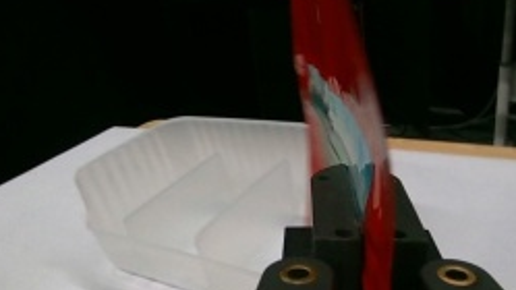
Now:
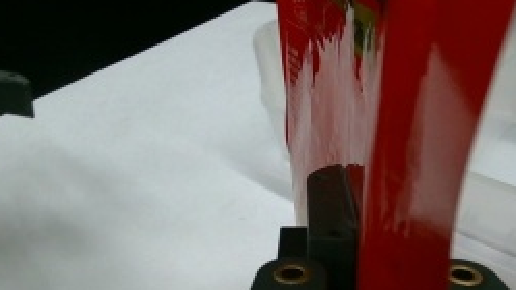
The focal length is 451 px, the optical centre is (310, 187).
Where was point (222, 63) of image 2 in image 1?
[77, 188]
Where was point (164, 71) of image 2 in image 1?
[22, 201]
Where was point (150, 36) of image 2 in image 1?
[31, 158]
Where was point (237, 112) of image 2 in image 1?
[82, 232]
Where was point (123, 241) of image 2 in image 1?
out of view
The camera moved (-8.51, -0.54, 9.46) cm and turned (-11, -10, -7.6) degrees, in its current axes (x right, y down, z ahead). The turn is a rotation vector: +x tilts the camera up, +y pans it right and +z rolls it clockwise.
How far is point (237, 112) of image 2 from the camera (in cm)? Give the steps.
In image 1: (82, 232)
Lens distortion: small
Without the rotation = (82, 232) rotated by (11, 10, 7.6) degrees = (175, 121)
Shift in x = 175 - 237 = -62 px
Pixels from centre = 175 - 310 = -135 px
Depth = (focal length * move right - pixels from centre * move ahead) / shift = (451 * (-8.51) - (-135) * 9.46) / (-62) = (-3838.01 - (-1277.1)) / (-62) = -2560.91 / (-62) = 41.3 cm
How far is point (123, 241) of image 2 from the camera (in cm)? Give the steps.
In image 1: out of view, so can't triangulate
Depth ≈ 29.2 cm
